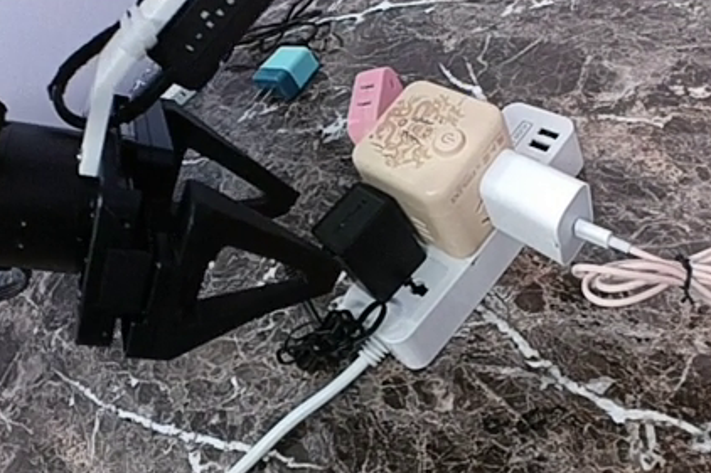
> Based on the image, is the black adapter at [366, 229] less than 70 mm across?
[A] No
[B] Yes
[B]
> In the image, is the beige cube adapter at [427, 154] up or down from the black adapter at [366, 229]?
[A] up
[B] down
[A]
